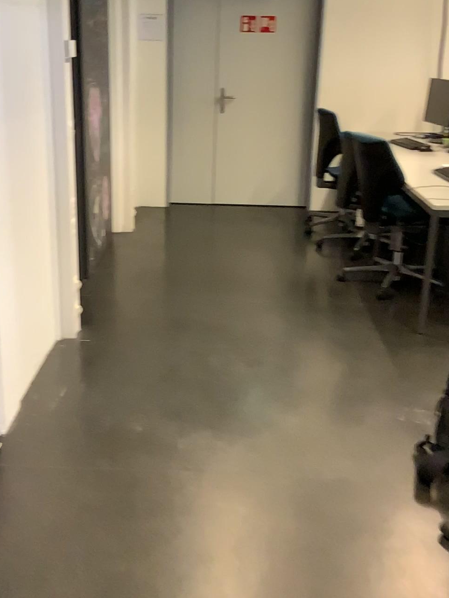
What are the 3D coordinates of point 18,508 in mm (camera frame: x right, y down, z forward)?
(-704, 715, 2555)

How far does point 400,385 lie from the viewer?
3552 mm

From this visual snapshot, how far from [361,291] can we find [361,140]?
37.3 inches

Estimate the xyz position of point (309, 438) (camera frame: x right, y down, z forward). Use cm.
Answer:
(34, 57, 307)

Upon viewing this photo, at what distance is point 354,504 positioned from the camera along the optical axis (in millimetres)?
2661

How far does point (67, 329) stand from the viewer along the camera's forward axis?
3918 mm

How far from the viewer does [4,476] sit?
2.73 m

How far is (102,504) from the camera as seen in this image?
260cm

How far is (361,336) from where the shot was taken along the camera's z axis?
4.07m

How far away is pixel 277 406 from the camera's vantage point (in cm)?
331

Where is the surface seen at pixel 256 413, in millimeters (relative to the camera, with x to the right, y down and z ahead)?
(138, 494, 3248)

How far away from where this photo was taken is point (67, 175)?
3815mm

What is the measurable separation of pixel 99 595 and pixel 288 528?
2.20 ft

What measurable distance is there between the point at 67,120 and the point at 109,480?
74.5 inches

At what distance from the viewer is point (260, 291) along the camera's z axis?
15.4 feet
